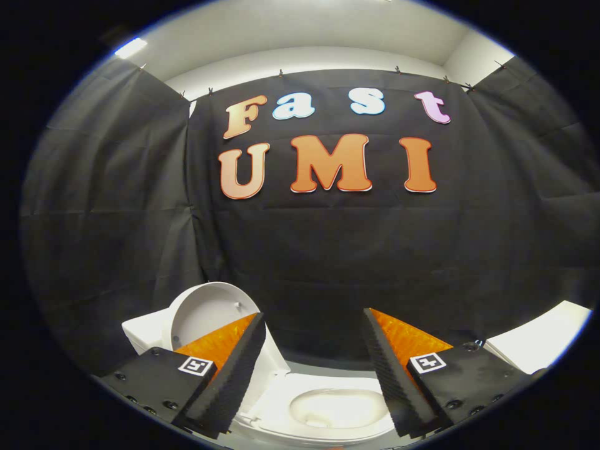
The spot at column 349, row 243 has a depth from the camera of 0.958 m.
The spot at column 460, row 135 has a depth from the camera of 0.788 m.
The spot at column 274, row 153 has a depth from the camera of 1.086 m.
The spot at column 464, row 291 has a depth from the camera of 0.759 m.
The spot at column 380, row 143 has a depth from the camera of 0.931 m.
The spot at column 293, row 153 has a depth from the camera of 1.053 m.
